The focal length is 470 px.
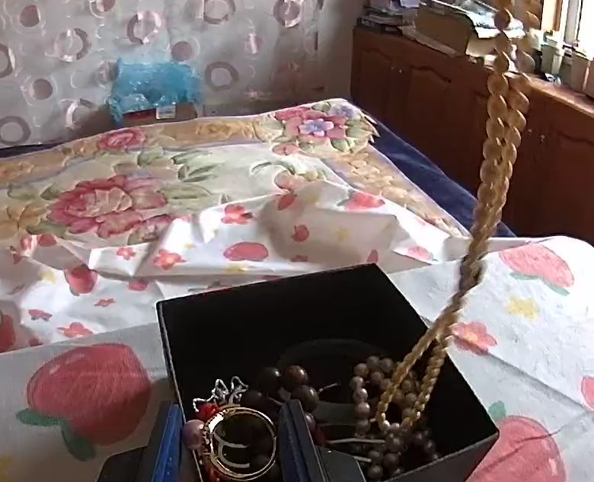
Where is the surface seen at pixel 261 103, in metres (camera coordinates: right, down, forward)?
(-0.151, -0.639, 2.116)

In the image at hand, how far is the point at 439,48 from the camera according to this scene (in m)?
1.698

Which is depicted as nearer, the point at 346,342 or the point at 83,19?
the point at 346,342

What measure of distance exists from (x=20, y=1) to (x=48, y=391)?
72.56 inches

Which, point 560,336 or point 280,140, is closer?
point 560,336

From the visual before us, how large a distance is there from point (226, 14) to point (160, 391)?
195.0cm

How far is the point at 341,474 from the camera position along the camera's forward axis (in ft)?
0.276

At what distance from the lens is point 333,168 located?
1185 mm

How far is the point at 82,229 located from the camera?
2.894 ft

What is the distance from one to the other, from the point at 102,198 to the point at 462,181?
4.331 feet

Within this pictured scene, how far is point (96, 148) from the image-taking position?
120.2 cm

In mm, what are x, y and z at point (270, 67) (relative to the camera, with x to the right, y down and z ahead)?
(-101, -797, 2046)

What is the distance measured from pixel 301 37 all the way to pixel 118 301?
1.716 m

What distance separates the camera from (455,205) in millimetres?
1077

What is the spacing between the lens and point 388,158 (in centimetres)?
125.2

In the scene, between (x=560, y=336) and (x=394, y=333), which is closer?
(x=394, y=333)

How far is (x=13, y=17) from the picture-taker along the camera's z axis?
1.457 metres
